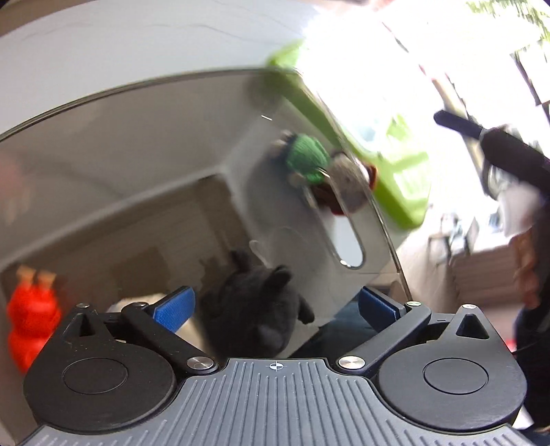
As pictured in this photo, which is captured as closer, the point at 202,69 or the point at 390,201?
the point at 202,69

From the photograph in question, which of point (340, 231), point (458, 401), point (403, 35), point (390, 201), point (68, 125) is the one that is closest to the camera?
point (458, 401)

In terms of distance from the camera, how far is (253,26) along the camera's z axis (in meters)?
0.346

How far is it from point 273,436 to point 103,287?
0.205 m

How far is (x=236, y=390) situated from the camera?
51mm

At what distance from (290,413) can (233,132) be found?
0.280m

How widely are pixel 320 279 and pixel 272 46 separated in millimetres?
371

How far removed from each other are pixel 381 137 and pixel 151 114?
38.4cm

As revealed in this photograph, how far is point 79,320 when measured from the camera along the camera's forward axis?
0.072 metres

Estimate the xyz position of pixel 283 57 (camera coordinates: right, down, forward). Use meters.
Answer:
(0.012, -0.244, 0.313)

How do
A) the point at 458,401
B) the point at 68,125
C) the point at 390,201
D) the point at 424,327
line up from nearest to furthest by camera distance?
1. the point at 458,401
2. the point at 424,327
3. the point at 68,125
4. the point at 390,201

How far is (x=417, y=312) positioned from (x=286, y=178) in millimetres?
235

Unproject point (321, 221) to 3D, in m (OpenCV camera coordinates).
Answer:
(0.056, -0.006, 0.309)

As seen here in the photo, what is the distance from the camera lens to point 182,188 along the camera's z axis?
9.30 inches

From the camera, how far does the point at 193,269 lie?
22.5 centimetres

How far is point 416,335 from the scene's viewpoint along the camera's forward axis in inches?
2.97

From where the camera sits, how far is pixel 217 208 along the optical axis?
0.250 m

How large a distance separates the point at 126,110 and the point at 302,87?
9.02 inches

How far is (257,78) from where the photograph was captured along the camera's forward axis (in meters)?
0.315

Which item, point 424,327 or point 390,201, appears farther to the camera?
point 390,201

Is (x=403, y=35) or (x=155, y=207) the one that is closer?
(x=155, y=207)

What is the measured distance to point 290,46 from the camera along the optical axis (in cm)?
33.9

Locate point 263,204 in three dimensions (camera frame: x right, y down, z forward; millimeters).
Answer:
(-12, -23, 276)
